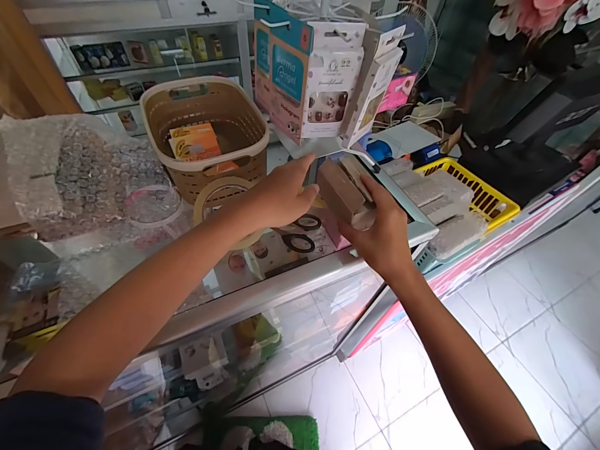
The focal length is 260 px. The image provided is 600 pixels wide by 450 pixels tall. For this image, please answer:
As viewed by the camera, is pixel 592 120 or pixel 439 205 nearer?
pixel 439 205

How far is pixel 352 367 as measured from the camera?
121.8 cm

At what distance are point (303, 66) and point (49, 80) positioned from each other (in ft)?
4.242

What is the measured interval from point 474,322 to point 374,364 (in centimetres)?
60.3

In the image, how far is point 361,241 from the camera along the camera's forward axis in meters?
0.341

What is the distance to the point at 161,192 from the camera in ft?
1.233

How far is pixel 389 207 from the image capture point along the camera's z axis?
1.077 ft

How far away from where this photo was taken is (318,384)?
1.168 meters

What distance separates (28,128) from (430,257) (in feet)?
2.311

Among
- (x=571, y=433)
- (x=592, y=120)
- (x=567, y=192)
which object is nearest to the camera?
(x=567, y=192)

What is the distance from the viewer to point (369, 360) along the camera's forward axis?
48.62 inches

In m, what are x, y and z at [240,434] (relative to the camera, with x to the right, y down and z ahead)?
(-0.231, 0.819, 1.034)

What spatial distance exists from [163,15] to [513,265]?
227.5 centimetres

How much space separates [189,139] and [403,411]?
1317 millimetres

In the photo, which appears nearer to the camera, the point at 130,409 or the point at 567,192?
the point at 130,409

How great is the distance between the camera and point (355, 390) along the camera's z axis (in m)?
1.173

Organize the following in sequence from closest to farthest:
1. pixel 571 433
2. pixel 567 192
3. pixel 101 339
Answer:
pixel 101 339 < pixel 567 192 < pixel 571 433

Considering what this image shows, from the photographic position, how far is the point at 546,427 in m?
1.151

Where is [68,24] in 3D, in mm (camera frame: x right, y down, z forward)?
(-1098, -951, 1253)

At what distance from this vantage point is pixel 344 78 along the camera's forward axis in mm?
331

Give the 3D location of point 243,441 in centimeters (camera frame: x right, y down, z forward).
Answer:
(-22.0, 83.9, 102.4)

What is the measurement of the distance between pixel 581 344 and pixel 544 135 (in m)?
1.254

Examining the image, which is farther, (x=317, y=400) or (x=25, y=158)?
(x=317, y=400)
